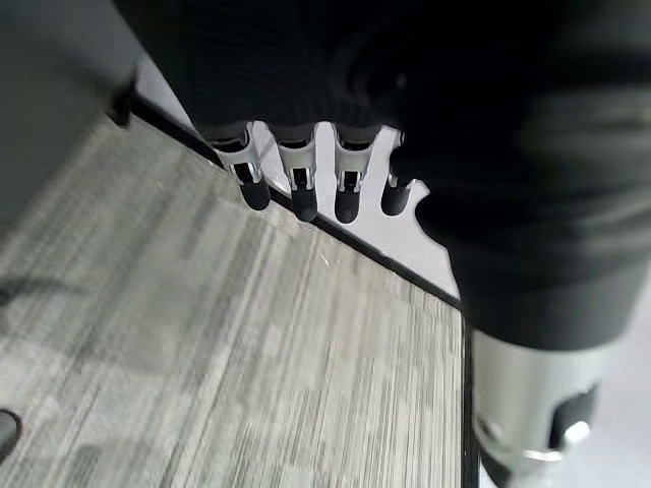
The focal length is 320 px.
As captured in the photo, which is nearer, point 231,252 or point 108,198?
point 108,198

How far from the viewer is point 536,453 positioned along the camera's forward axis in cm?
7.8

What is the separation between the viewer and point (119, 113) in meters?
0.580

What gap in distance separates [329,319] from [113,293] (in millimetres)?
439

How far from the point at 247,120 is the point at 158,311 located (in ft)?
1.853

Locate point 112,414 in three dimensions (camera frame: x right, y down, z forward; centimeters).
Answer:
(-33.2, 23.0, 47.9)

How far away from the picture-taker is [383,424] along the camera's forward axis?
780mm

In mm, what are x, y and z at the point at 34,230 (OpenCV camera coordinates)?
(-457, -50, 484)

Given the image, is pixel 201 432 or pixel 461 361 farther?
pixel 461 361

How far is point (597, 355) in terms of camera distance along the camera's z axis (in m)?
0.063

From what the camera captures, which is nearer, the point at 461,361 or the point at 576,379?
the point at 576,379

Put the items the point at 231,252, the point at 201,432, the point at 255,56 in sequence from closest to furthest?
the point at 255,56, the point at 201,432, the point at 231,252

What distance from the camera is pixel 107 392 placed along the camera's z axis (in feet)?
1.582

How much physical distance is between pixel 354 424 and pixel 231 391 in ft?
1.009

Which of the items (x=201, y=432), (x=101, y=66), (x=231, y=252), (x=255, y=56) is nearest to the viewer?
(x=255, y=56)

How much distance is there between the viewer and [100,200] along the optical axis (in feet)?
1.801

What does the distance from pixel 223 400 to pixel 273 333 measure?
0.154 meters

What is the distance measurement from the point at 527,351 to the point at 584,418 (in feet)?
0.088

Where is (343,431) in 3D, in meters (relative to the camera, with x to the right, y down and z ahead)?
(0.027, 0.378, 0.707)

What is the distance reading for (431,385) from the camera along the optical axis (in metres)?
0.916

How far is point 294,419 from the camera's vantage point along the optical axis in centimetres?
64.5

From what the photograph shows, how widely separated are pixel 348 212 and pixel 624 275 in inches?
5.44

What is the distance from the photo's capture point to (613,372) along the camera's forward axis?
0.748 metres
